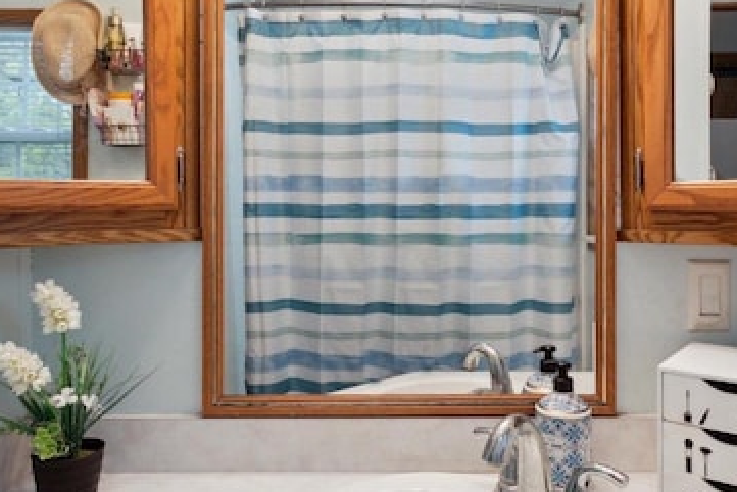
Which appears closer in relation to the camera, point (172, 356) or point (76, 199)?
point (76, 199)

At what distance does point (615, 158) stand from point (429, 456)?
651 mm

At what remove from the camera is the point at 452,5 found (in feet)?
4.03

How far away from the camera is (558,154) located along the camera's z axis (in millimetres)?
1243

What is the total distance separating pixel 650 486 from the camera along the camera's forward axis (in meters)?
1.18

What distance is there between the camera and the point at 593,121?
1.22 metres

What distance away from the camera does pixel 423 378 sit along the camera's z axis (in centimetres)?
128

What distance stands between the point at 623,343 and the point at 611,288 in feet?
0.36

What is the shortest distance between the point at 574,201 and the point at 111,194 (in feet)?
2.72

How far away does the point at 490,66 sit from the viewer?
1.25 m

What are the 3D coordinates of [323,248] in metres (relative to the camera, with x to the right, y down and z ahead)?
(-0.09, 0.00, 1.28)

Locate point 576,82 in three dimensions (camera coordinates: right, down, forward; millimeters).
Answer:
(393, -308, 1229)

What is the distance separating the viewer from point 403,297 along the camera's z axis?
128 cm

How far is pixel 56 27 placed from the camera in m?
1.08

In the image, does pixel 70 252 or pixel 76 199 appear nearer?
pixel 76 199

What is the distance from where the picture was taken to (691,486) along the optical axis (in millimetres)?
1020

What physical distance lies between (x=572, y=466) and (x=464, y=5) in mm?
838

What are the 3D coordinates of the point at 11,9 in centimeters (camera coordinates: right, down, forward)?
(-55, -37, 102)

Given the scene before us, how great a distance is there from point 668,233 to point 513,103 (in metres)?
0.37

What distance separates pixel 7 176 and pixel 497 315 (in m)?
0.86
